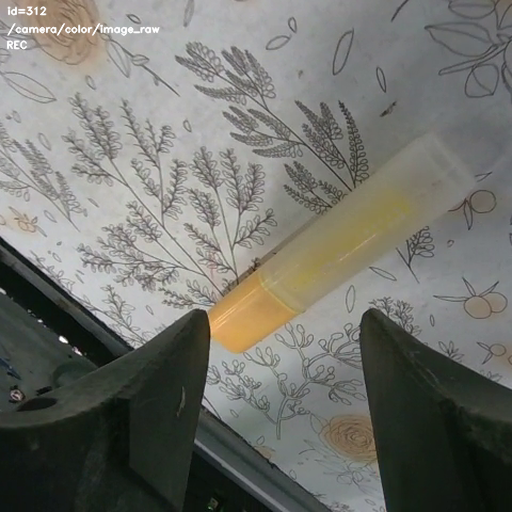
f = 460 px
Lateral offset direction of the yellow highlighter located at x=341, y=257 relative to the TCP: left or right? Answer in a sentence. From the hand's current position, the yellow highlighter located at x=341, y=257 is to the right.
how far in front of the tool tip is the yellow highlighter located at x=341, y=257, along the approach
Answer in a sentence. The fingertips would draw level with the yellow highlighter located at x=341, y=257 after a forward move of 0.019 metres.
